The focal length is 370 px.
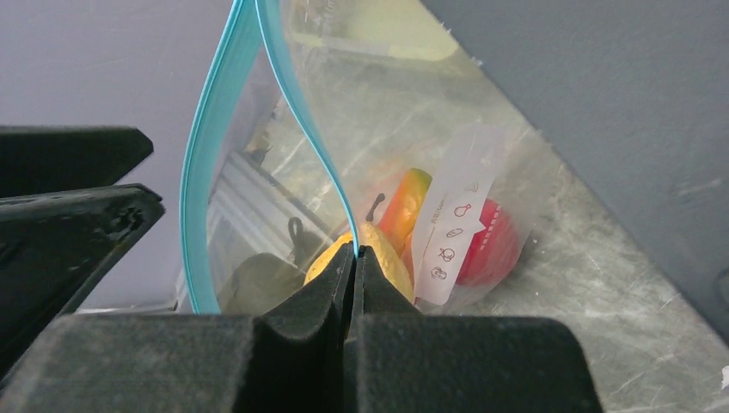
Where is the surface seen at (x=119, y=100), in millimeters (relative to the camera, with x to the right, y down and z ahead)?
(-293, -121, 429)

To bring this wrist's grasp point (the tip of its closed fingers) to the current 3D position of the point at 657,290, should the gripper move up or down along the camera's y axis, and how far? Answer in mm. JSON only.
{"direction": "down", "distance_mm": 45}

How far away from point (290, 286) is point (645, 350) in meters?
0.334

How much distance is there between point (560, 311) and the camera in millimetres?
307

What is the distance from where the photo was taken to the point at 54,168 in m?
0.152

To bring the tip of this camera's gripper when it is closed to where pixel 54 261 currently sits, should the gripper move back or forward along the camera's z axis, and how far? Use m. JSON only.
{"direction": "back", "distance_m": 0.038}

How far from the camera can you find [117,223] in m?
0.118

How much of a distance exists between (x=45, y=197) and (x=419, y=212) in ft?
0.622

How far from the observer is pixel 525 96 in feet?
0.208

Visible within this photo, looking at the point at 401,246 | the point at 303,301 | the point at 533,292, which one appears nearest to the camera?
the point at 303,301

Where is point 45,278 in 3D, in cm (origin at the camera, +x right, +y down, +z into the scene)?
(-9.8, 2.2, 11.1)

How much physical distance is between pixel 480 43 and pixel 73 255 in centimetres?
12.9

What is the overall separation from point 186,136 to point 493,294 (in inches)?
17.18

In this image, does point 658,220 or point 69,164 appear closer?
point 658,220

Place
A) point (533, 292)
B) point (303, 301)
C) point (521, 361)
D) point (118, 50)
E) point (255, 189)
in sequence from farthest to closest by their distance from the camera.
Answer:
1. point (255, 189)
2. point (118, 50)
3. point (533, 292)
4. point (303, 301)
5. point (521, 361)

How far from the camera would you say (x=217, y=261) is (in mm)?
554

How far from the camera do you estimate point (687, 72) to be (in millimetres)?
49

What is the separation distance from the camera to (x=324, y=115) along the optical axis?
1.528 ft

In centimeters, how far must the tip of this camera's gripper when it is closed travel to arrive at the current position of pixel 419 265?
9.8

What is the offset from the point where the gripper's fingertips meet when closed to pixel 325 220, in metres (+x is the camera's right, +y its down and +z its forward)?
(-0.050, 0.001, 0.303)

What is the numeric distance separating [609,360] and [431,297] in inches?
6.50

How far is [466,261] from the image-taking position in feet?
0.893

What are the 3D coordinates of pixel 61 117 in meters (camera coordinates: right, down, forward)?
(-0.337, -0.095, 0.401)

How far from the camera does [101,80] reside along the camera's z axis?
407 millimetres

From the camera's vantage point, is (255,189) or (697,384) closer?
(697,384)

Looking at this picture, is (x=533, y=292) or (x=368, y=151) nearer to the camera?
(x=533, y=292)

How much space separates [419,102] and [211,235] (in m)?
0.379
